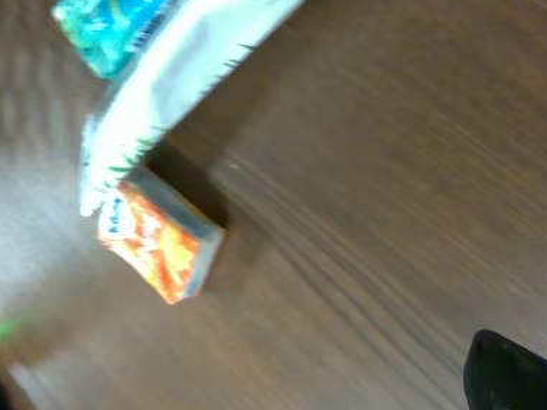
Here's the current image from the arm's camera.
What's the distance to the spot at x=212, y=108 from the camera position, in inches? 10.2 in
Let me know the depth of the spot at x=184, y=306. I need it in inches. 11.8 in
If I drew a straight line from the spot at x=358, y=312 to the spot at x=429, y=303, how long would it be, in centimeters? 3.5 cm
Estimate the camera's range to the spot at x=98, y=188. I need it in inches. 9.8 in
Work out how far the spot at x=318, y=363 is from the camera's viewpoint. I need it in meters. 0.263 m
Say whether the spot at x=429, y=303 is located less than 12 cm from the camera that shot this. no
